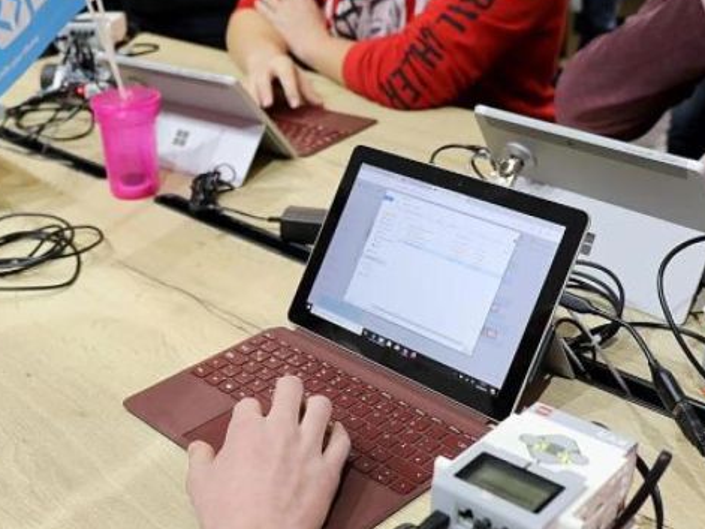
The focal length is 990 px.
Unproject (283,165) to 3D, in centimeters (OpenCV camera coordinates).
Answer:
(-11, -16, 159)

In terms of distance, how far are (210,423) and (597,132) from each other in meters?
0.93

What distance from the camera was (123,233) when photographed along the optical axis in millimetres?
1392

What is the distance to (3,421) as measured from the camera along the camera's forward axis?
3.22 feet

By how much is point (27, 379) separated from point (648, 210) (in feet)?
2.36

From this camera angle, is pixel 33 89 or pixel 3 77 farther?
pixel 33 89

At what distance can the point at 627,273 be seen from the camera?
1.17 m

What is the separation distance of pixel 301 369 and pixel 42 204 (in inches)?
25.5

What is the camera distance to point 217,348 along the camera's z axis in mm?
1102

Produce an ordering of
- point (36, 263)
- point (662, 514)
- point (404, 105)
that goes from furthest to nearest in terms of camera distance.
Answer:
point (404, 105) → point (36, 263) → point (662, 514)

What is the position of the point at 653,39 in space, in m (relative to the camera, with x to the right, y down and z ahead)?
(0.44, -0.33, 1.49)

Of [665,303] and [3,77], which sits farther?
[3,77]

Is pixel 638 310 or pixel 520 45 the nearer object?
pixel 638 310

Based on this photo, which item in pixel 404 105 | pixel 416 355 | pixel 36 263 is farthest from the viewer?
pixel 404 105

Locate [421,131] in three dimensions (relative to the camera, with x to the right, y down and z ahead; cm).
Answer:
(12, -23, 173)

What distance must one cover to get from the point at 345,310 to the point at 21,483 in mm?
375

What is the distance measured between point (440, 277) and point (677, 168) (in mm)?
279

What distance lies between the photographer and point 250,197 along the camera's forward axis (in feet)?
4.90

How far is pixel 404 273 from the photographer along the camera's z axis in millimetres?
1026

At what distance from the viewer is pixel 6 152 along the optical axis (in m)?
1.69

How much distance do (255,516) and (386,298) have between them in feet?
1.04

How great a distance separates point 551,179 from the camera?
1223 mm

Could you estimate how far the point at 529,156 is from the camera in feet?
4.01
